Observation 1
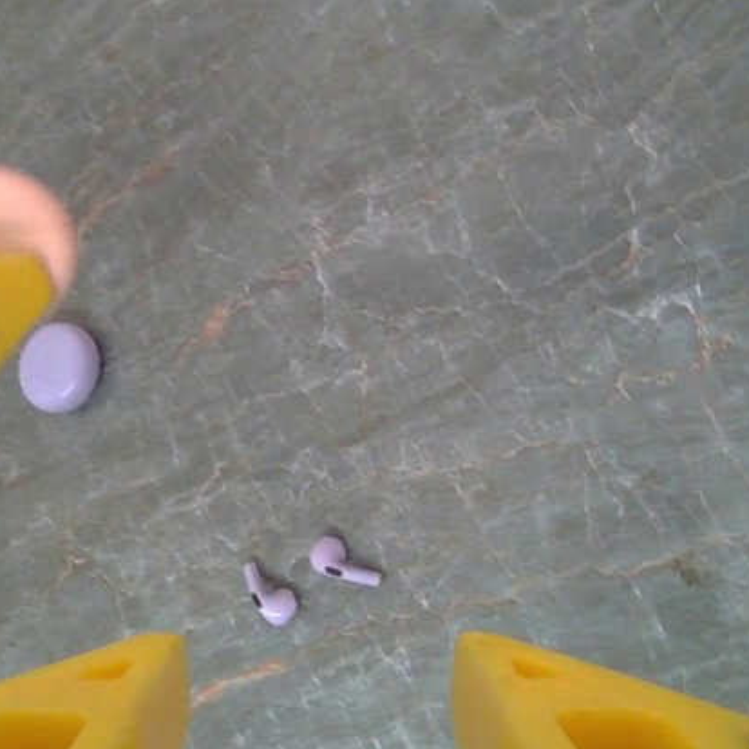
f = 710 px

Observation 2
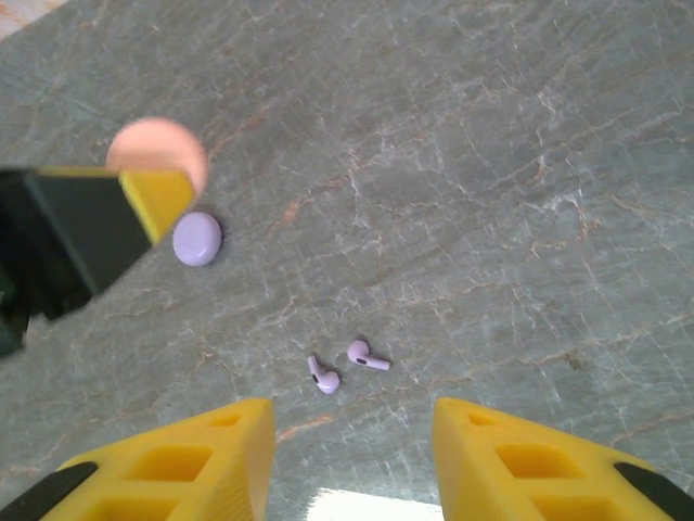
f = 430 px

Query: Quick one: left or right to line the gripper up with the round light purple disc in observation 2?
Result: left
